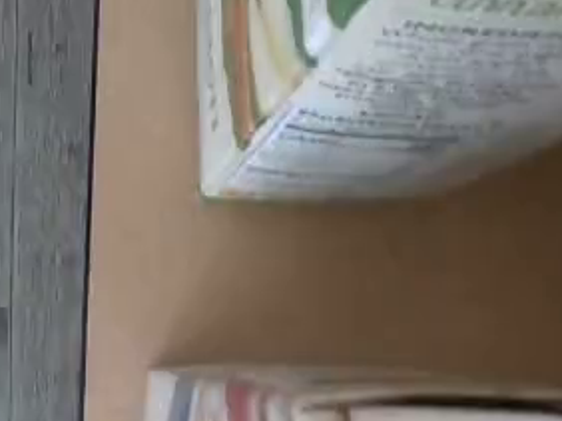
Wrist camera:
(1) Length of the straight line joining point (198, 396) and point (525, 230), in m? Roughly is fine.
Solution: Going straight from point (198, 396) to point (525, 230) covers 0.16 m.
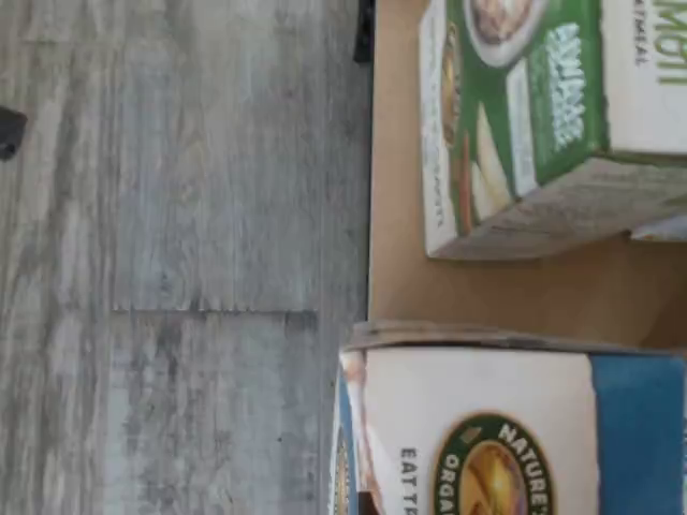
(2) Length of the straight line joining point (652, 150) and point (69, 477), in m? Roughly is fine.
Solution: Going straight from point (652, 150) to point (69, 477) covers 0.39 m.
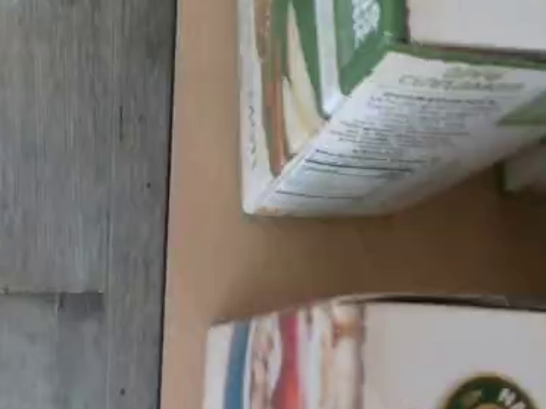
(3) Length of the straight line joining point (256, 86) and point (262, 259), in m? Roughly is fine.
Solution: Going straight from point (256, 86) to point (262, 259) covers 0.08 m.
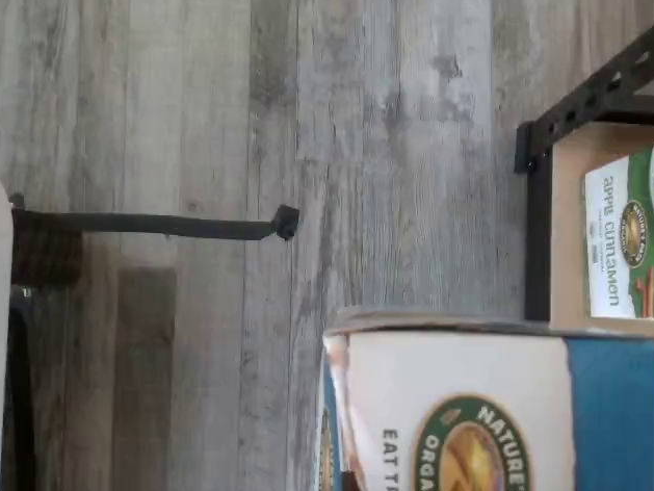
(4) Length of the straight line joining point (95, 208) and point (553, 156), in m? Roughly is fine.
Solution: Going straight from point (95, 208) to point (553, 156) covers 0.44 m.
